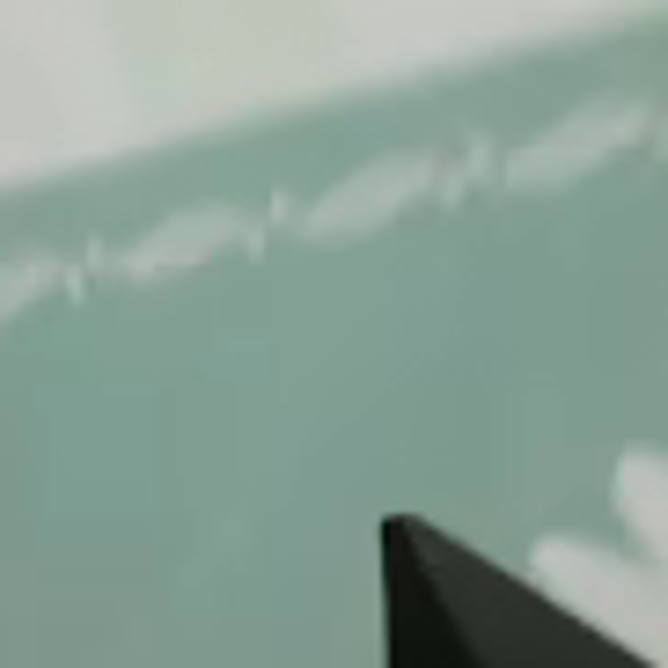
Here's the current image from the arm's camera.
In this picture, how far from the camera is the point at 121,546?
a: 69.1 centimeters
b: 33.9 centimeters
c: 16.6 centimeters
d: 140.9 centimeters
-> b: 33.9 centimeters
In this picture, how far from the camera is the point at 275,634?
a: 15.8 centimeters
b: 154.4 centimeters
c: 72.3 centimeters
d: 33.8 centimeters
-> d: 33.8 centimeters
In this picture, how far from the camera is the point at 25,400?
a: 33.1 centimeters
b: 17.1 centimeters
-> a: 33.1 centimeters
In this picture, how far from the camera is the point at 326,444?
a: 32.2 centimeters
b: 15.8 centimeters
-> a: 32.2 centimeters
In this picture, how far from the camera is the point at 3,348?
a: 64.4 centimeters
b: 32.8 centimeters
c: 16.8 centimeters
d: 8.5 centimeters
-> b: 32.8 centimeters
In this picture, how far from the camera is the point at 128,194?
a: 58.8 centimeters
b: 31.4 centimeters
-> b: 31.4 centimeters
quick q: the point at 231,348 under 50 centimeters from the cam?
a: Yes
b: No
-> a: Yes
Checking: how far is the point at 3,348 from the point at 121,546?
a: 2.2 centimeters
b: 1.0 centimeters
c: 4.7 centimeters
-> c: 4.7 centimeters
